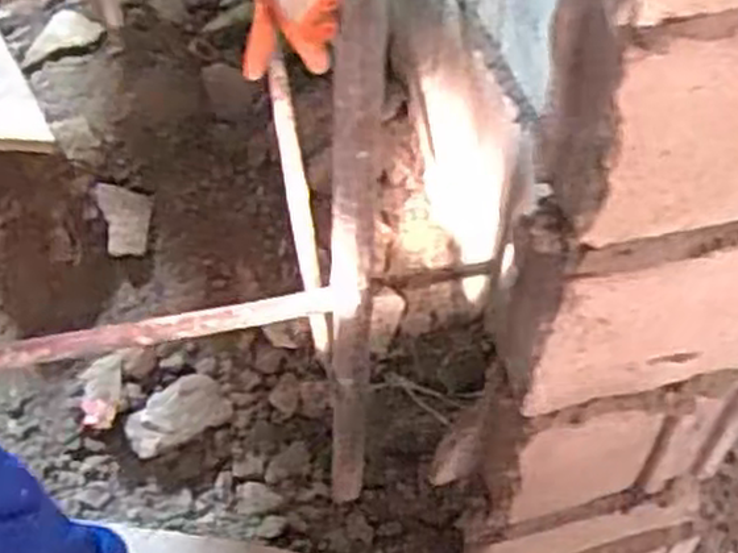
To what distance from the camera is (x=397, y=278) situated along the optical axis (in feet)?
5.273

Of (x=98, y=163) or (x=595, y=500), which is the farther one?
(x=98, y=163)

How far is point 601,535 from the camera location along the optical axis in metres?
1.193

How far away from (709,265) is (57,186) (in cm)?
107.4

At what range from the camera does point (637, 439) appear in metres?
1.027

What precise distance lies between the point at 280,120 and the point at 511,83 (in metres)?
0.303

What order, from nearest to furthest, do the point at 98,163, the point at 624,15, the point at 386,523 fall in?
the point at 624,15
the point at 386,523
the point at 98,163

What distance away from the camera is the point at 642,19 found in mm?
589

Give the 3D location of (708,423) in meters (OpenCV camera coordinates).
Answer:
(0.363, 0.157, 1.049)

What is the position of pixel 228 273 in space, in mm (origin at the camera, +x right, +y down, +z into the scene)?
(-219, -6, 1552)

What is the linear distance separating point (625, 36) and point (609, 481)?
0.608 m

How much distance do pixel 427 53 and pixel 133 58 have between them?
0.560m

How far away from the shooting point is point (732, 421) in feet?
3.471

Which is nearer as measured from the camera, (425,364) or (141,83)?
(425,364)

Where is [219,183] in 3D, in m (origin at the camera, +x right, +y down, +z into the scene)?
(-0.244, -0.153, 1.616)

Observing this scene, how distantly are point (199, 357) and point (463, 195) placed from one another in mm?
548

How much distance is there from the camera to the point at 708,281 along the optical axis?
84.1 centimetres

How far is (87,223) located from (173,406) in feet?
1.081

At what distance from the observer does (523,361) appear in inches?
34.82

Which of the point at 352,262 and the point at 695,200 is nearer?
the point at 695,200

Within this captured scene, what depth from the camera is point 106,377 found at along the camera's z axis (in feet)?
4.814

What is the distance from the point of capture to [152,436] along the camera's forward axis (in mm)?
1442

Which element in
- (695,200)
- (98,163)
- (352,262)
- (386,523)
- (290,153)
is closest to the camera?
(695,200)
